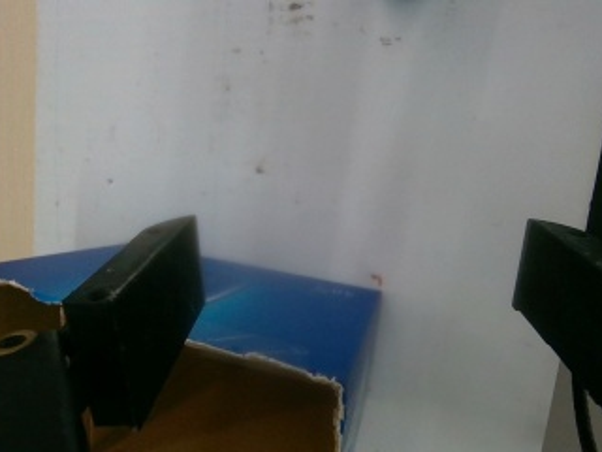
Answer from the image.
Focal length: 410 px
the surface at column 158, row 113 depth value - 37.7 centimeters
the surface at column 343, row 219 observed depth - 33.8 centimeters
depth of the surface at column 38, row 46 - 40.9 centimeters
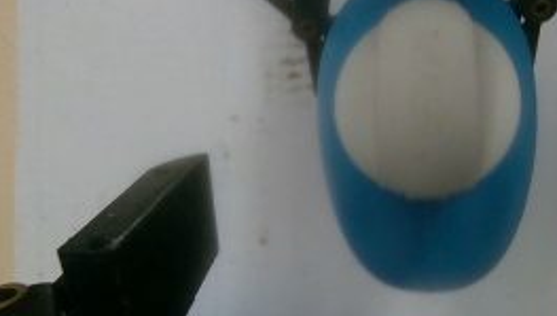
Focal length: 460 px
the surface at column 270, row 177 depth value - 37.7 centimeters
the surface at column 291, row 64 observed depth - 36.8 centimeters
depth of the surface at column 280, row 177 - 37.4 centimeters
